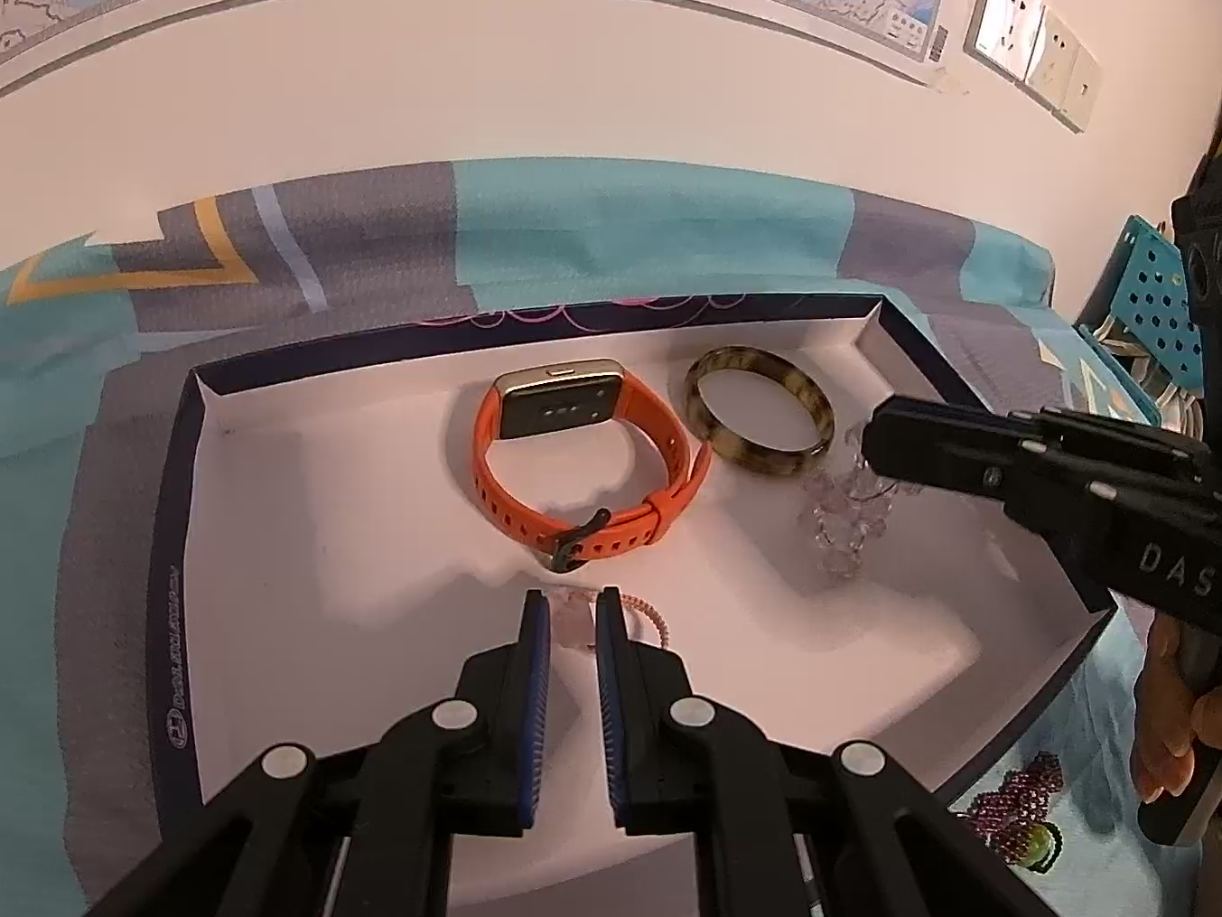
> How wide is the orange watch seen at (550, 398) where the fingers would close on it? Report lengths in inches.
roughly 2.6 inches
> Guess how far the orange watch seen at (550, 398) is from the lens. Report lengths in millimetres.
roughly 172 millimetres
